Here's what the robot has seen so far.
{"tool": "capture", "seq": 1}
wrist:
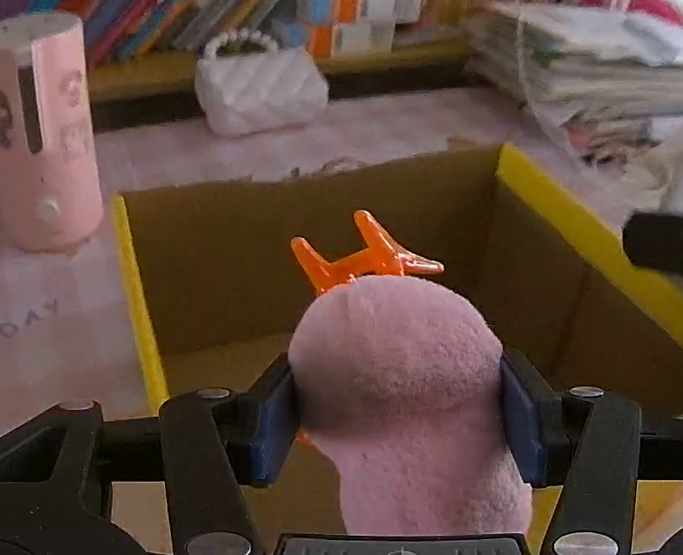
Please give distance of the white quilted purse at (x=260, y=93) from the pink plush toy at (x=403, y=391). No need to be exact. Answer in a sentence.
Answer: The distance of the white quilted purse at (x=260, y=93) from the pink plush toy at (x=403, y=391) is about 52 centimetres.
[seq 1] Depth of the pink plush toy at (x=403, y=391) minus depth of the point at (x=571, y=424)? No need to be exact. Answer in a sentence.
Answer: Subtracting the depth of the point at (x=571, y=424) from that of the pink plush toy at (x=403, y=391) gives 2 centimetres.
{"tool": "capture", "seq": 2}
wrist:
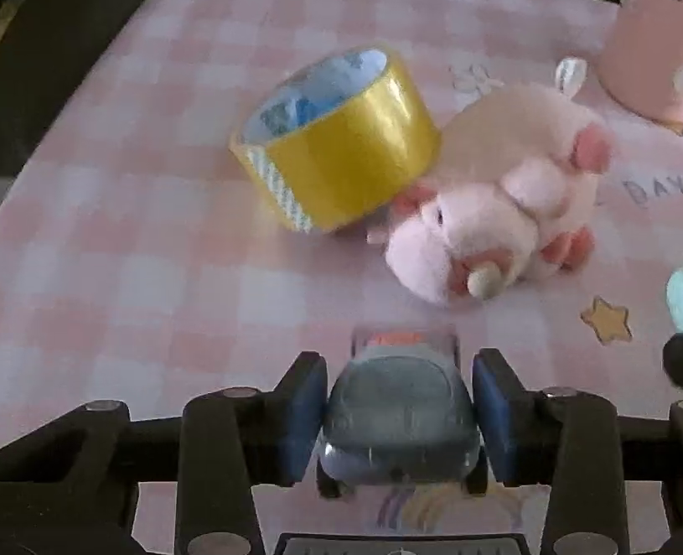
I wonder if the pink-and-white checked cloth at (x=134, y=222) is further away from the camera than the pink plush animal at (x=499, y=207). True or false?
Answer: true
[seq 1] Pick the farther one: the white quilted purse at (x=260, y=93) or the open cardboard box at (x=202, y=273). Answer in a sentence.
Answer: Measured from the camera, the farther of the white quilted purse at (x=260, y=93) and the open cardboard box at (x=202, y=273) is the white quilted purse.
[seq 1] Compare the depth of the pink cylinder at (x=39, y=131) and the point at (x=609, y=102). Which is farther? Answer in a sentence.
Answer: In terms of distance to the camera, between the pink cylinder at (x=39, y=131) and the point at (x=609, y=102) the larger belongs to the point at (x=609, y=102).
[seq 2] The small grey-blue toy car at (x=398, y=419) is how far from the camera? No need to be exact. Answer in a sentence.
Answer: The distance between the lens and the small grey-blue toy car at (x=398, y=419) is 12 centimetres.
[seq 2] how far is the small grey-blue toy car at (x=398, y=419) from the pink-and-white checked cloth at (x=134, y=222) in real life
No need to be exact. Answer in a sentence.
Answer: The straight-line distance between the pink-and-white checked cloth at (x=134, y=222) and the small grey-blue toy car at (x=398, y=419) is 20 centimetres.
